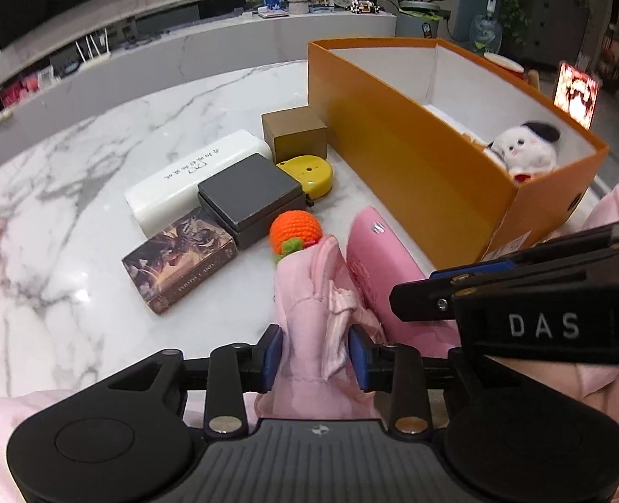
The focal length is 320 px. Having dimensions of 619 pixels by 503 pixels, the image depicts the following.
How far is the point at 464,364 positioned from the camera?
0.277 ft

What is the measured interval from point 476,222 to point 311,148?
0.198 metres

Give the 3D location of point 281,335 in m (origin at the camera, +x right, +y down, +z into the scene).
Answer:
(-0.012, 0.037, 0.136)

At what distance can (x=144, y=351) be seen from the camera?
8.18 inches

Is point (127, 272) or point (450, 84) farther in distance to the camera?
point (450, 84)

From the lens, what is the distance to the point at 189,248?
0.241 metres

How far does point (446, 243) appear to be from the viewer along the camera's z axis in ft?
0.792

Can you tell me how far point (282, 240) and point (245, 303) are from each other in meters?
0.057

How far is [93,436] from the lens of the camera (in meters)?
0.045

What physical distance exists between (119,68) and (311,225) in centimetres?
167.6

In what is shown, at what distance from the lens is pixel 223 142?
1.042 feet

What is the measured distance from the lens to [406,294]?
0.144 m

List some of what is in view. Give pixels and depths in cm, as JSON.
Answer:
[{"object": "card box", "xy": [179, 257], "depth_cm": 23.6}, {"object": "brown cardboard box", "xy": [295, 132], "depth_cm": 31.2}, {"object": "yellow tape measure", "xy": [308, 175], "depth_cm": 30.7}, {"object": "dark grey box", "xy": [251, 198], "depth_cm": 26.2}, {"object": "pink cloth pouch", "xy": [306, 287], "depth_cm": 14.8}, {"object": "marble table", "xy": [85, 185], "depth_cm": 33.4}]

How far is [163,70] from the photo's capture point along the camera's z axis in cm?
135.7

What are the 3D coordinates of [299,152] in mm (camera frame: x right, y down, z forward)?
(-11, -106, 330)

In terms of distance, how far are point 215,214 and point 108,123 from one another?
0.376 meters

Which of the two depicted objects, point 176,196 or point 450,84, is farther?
point 450,84

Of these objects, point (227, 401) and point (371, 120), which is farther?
point (371, 120)
